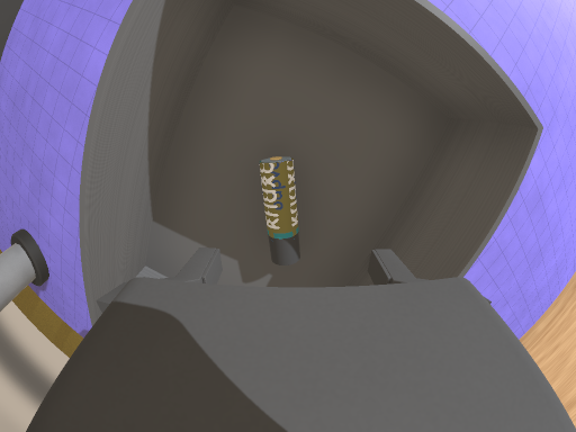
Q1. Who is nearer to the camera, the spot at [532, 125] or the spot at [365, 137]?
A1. the spot at [532, 125]

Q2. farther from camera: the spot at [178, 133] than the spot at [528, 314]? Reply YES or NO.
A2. NO

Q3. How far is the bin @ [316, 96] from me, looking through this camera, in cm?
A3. roughly 13.6 cm

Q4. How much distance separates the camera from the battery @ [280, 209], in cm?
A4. roughly 14.3 cm

